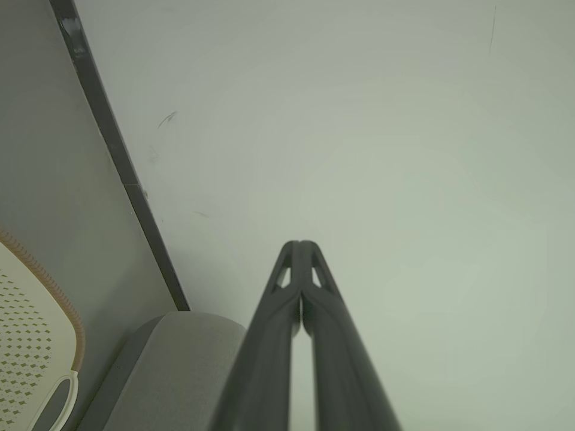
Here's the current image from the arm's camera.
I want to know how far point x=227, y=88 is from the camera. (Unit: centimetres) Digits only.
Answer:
70.1
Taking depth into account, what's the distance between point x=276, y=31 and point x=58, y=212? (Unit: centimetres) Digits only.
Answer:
61.9
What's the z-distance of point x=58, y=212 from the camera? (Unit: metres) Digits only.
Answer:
0.645
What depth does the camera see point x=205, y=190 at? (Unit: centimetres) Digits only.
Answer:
81.5
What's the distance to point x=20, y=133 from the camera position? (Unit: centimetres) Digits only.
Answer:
56.6
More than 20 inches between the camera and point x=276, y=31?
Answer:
Yes.
